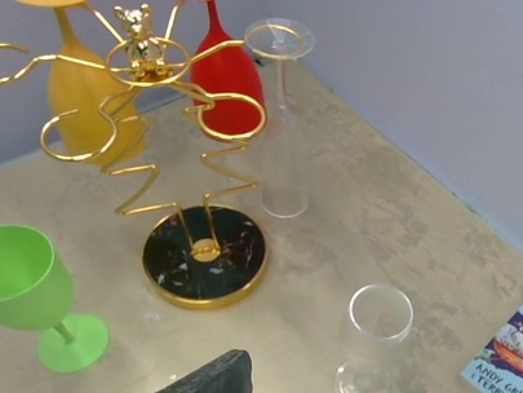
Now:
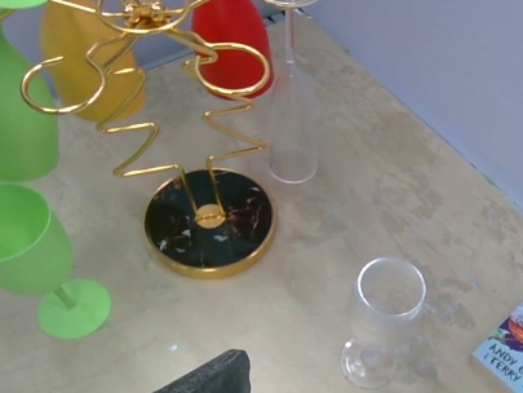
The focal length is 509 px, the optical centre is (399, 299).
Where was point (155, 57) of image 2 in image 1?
[149, 101]
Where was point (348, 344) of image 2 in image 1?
[340, 369]
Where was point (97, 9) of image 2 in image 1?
[106, 65]
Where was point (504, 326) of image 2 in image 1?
[489, 346]
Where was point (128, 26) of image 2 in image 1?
[134, 80]
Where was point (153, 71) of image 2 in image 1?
[147, 115]
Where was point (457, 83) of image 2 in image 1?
[437, 119]
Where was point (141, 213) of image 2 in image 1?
[139, 249]
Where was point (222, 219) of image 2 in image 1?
[217, 252]
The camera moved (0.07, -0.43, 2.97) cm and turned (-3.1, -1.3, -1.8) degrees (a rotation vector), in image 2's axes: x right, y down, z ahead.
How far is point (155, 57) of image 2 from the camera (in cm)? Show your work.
Same point in image 1: (149, 101)
Lens distortion: small
Corrected for the turn = (149, 101) rotated by (3.1, 1.3, 1.8) degrees = (164, 63)
Disparity in x = 164 - 155 = 9 px, too small to triangulate
Depth by eye ~ 77.8 cm
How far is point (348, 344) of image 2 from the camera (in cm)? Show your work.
Same point in image 1: (340, 369)
Lens distortion: small
Corrected for the turn = (340, 369) rotated by (3.1, 1.3, 1.8) degrees = (350, 339)
Disparity in y = 339 - 344 = -5 px, too small to triangulate
Depth by eye ~ 59.4 cm
